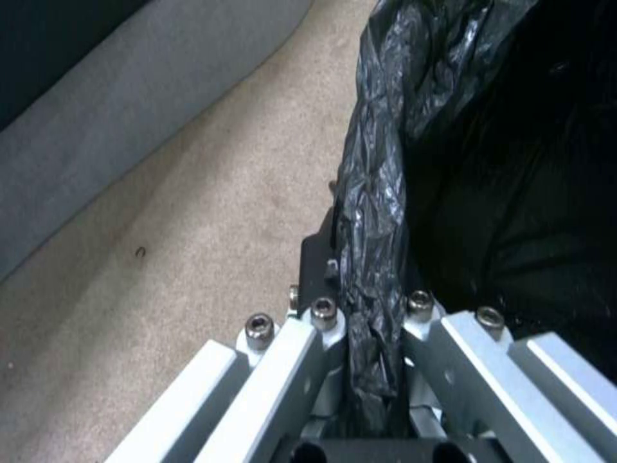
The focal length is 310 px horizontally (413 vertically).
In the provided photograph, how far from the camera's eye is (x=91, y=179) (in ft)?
1.66

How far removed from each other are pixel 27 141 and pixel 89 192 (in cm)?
10.7

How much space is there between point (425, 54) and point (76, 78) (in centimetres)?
47.8

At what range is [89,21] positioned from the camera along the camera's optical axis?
367mm

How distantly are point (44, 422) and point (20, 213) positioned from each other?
0.23 m

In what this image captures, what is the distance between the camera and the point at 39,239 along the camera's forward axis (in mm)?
493

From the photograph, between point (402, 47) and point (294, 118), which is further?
point (294, 118)

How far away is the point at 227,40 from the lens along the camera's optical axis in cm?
54.6

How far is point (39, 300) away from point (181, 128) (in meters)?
0.30

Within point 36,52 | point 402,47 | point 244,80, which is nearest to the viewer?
point 402,47

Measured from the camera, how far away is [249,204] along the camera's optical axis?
19.66 inches

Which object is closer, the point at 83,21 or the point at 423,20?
the point at 423,20

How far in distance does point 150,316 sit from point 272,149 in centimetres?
27.3

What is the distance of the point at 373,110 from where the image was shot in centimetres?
11.3

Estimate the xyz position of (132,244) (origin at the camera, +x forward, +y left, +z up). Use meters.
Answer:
(0.488, 0.275, -0.010)

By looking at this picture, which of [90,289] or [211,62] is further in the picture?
[211,62]

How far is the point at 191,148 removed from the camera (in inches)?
22.00

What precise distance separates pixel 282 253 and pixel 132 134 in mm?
297

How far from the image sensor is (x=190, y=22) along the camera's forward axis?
48.0 cm

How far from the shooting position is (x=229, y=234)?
0.48 metres

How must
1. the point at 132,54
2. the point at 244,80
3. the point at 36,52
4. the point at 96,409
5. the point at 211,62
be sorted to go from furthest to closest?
the point at 244,80
the point at 211,62
the point at 132,54
the point at 96,409
the point at 36,52

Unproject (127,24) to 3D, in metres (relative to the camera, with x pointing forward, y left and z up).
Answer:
(0.419, 0.245, 0.215)

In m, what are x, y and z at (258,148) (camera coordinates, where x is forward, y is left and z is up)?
(0.545, 0.086, 0.113)
